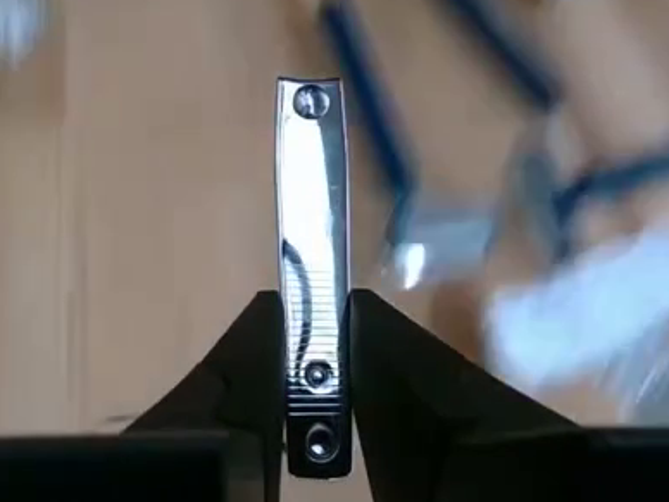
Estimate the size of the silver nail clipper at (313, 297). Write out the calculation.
Real size ≈ 6.7 cm
Edge pixels: (310, 81), (316, 476)
Size in pixels = √((316 − 310)² + (476 − 81)²) = 395 px
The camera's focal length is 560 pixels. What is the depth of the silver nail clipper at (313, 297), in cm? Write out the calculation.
Depth = focal length × real size ÷ size in pixels = 560 × 6.7 ÷ 395 = 9.5 cm
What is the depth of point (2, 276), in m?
0.16
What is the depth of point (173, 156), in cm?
18.8
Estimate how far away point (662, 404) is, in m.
0.16
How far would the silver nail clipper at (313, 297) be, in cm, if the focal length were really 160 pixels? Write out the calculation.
Depth = focal length × real size ÷ size in pixels = 160 × 6.7 ÷ 395 = 2.7 cm
